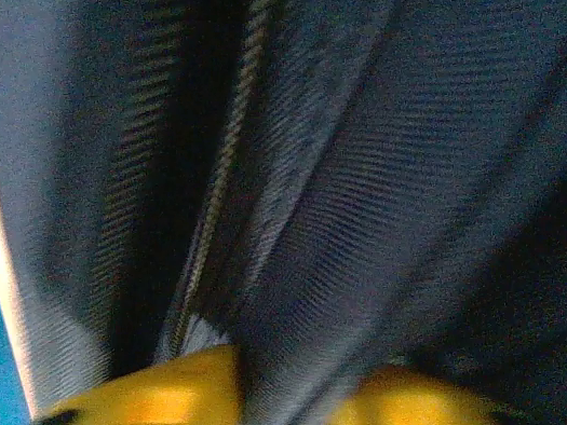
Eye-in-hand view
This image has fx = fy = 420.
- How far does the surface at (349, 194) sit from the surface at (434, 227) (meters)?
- 0.013 meters
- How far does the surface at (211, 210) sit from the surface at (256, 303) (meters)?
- 0.020 meters
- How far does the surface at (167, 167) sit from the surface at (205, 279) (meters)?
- 0.028 meters
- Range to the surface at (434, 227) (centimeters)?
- 5.9 centimeters
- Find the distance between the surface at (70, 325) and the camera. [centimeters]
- 8.0 centimeters
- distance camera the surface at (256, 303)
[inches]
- 3.2 inches
